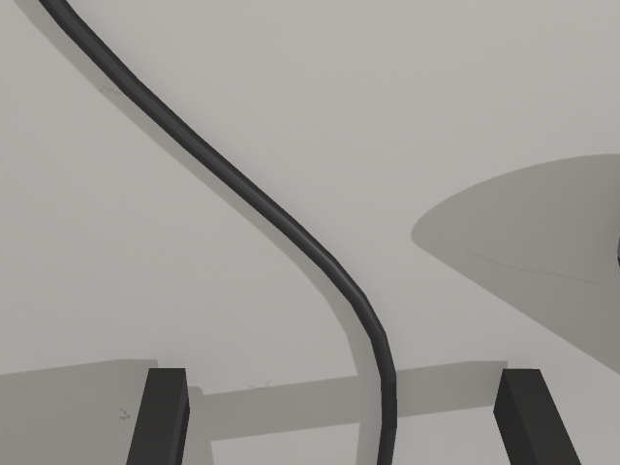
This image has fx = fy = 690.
How big is the sideways gap from the hand to the point at x=238, y=4, and which way, in cm? -> 1.7 cm left
Should the end effector go left or right so it's aligned with the point at x=116, y=21? -> left
The gripper must shift which way to line up with the point at x=12, y=69, left or right? -> left
How much more forward travel do the fingers need to be level with the point at x=12, y=69, in cm? -> 0.5 cm
How much reach is still needed along the approach axis to get level with the point at x=116, y=21, in cm? -> 0.5 cm
What is the forward (approach-axis) distance from the jaw tips to the point at x=238, y=4, in cm? -> 0.5 cm
